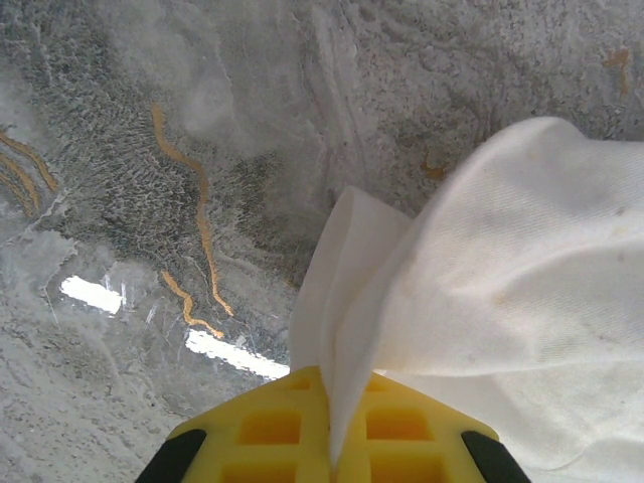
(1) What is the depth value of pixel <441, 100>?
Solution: 11.0 centimeters
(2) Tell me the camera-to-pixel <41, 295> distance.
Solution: 11.1 centimeters
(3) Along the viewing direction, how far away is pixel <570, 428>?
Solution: 15.4 centimeters
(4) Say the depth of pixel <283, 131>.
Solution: 10.6 centimeters
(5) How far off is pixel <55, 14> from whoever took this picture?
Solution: 8.8 centimeters
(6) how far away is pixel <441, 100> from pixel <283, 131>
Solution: 4.5 centimeters
